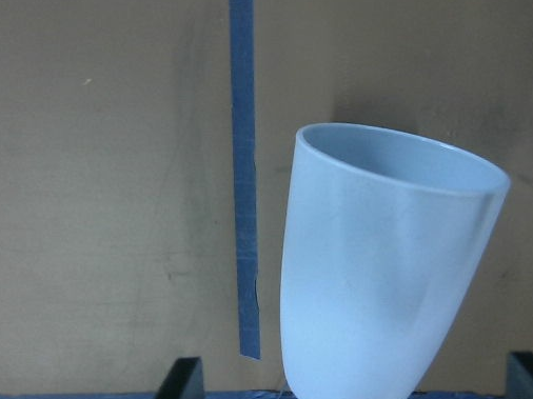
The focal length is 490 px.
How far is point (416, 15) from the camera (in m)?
0.21
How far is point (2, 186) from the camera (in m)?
0.22
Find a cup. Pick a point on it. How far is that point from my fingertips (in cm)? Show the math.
Where the fingertips would meet: pixel (351, 365), depth: about 16.0 cm
Cup: pixel (393, 211), depth: about 14.9 cm
Ahead = object depth - fingertip depth = 14.9 - 16.0 = -1.1 cm
Right of the fingertips: about 1.2 cm
Down from the fingertips: about -5.1 cm
Distance = sqrt(ahead^2 + right^2 + down^2) = sqrt((-1.1)^2 + 1.2^2 + (-5.1)^2) = 5.4 cm
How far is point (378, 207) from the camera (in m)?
0.15
